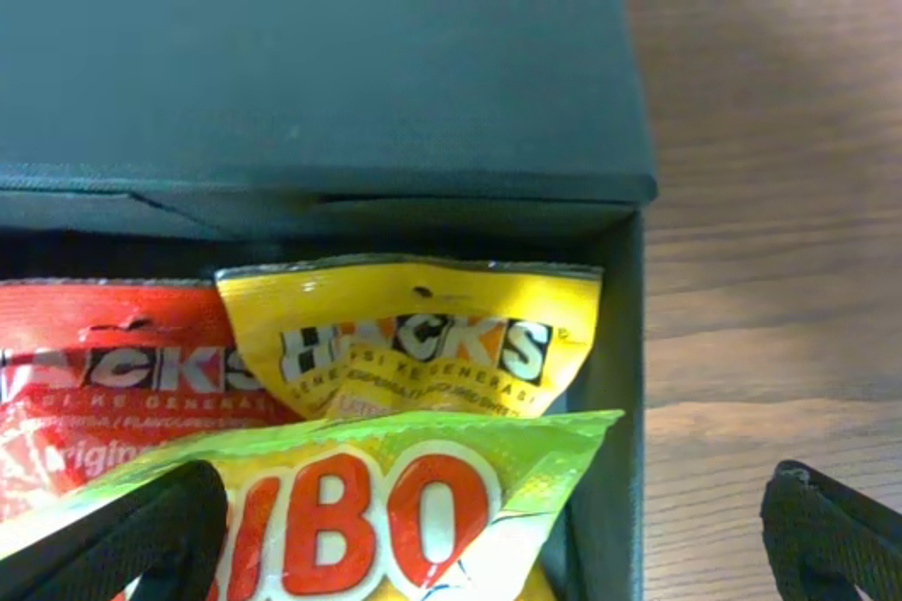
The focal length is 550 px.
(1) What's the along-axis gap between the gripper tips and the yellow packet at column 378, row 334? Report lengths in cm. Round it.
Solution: 8 centimetres
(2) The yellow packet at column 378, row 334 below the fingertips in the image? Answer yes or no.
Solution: no
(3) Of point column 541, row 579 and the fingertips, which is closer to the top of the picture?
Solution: the fingertips
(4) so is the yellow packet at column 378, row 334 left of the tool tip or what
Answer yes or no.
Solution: yes
